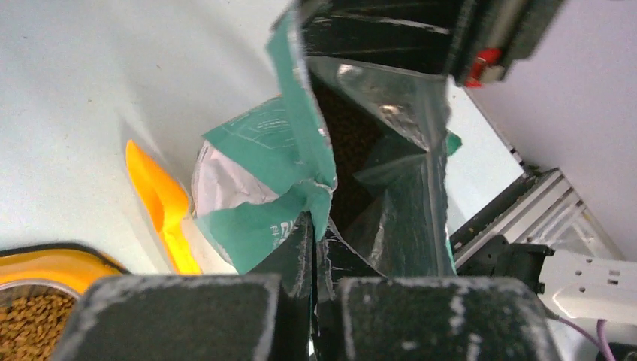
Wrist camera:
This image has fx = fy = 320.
Input: Straight-line distance, the spot at pixel (243, 37) to the spot at pixel (537, 265) (inches)?
Output: 21.2in
Input: How far does the camera sit from the spot at pixel (243, 37) (inches)?
Output: 21.2in
Input: Tell me the distance from the viewpoint to the spot at pixel (565, 230). In inches, please.
Output: 23.4in
Input: Camera distance of the spot at pixel (176, 189) (inches)?
Output: 17.0in
Input: Of the spot at pixel (463, 179) and the spot at pixel (130, 59), which one is farther from the camera?
Output: the spot at pixel (463, 179)
Input: Can you tell how far the spot at pixel (537, 265) is from the camera (inches)?
Output: 15.1in
